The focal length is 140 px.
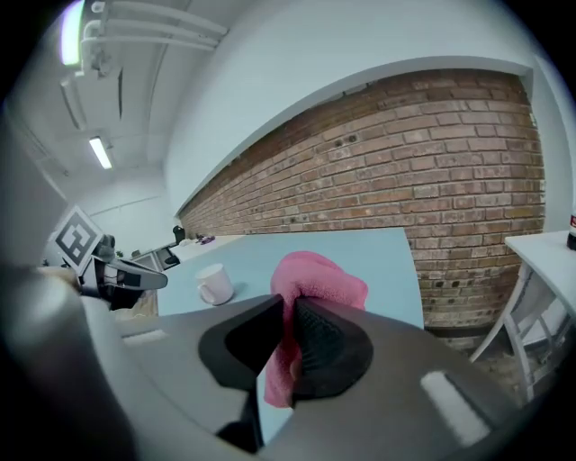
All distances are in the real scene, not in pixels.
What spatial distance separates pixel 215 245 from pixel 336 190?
3.569 feet

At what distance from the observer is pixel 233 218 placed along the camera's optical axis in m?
1.34

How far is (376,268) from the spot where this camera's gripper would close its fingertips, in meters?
0.32

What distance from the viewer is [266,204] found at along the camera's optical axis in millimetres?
983

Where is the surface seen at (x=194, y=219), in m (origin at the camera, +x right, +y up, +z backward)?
(-1.850, 0.189, -2.313)

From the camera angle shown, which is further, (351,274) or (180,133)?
(180,133)

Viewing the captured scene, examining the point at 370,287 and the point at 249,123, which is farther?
the point at 249,123

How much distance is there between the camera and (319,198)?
0.72 meters

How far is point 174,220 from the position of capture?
3.24 meters

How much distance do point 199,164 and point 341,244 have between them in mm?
1613

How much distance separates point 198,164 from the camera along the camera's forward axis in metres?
1.26

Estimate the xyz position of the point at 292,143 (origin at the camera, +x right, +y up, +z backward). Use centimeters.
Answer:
(1.5, 49.3, -70.8)

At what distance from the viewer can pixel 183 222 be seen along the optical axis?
10.736 ft

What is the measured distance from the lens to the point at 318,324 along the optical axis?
73 mm

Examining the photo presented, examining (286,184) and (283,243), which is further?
(286,184)

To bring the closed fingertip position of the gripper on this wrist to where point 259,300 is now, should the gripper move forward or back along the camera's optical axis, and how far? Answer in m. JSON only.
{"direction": "back", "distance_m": 0.018}

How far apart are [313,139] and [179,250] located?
1781 mm

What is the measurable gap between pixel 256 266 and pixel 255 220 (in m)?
0.66

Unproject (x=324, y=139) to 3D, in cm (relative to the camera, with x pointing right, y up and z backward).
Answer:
(17.1, 45.2, -60.0)

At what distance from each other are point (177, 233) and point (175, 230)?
0.11 metres

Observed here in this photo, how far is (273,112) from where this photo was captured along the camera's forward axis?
57.3cm

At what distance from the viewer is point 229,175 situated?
117.6 cm

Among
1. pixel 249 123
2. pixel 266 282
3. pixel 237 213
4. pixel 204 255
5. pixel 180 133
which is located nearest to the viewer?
pixel 266 282

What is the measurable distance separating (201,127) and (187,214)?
224.1 centimetres

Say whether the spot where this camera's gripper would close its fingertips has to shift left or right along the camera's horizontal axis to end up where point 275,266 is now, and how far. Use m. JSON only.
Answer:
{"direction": "left", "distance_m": 0.047}

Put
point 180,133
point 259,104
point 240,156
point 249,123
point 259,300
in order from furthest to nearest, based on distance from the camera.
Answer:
point 180,133 → point 240,156 → point 249,123 → point 259,104 → point 259,300

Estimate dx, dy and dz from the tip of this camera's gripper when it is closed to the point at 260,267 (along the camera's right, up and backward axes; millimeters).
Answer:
(-107, -96, -397)
